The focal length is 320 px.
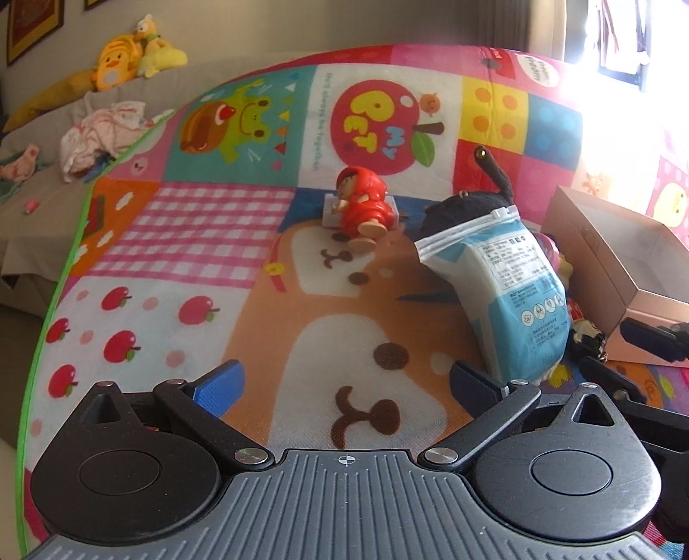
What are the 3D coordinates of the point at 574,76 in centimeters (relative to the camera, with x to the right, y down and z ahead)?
(37.0, -33.5, 33.4)

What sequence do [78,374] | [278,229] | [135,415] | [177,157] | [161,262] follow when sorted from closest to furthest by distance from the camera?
1. [135,415]
2. [78,374]
3. [161,262]
4. [278,229]
5. [177,157]

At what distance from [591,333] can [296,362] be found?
0.204 metres

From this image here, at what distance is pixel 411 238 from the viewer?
30.9 centimetres

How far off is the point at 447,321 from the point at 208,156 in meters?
0.362

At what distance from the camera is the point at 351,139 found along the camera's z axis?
14.88 inches

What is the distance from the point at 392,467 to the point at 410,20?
51.97 inches

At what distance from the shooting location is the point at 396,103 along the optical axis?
0.362 metres

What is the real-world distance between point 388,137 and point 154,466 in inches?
16.04

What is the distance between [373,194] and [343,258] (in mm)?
63

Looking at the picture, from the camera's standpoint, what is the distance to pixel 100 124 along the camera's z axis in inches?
27.19

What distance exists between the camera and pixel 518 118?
1.144 feet

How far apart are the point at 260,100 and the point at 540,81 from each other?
1.329ft

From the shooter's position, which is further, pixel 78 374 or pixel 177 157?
pixel 177 157

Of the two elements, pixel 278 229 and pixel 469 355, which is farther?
pixel 278 229

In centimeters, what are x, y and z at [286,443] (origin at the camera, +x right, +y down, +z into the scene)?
(-3.0, 8.3, 15.0)

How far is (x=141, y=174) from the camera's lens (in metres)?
0.380

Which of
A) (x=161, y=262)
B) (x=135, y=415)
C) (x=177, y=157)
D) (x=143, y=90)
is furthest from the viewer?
(x=143, y=90)

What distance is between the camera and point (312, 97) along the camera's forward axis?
1.206ft

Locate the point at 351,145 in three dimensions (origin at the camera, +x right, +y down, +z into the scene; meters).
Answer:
(0.008, -0.176, 0.380)

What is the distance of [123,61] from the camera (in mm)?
843

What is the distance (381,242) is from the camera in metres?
0.302

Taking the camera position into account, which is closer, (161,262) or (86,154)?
(161,262)
